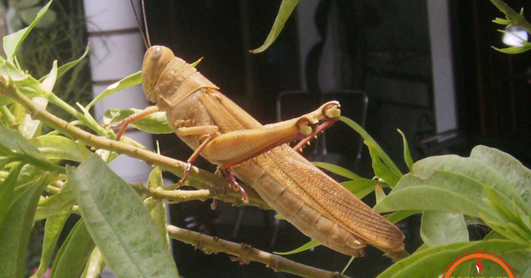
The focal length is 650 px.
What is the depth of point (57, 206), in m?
0.173
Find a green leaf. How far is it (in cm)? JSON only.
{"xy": [438, 195], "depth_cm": 14.2}
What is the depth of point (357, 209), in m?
0.180
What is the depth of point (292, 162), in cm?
19.6
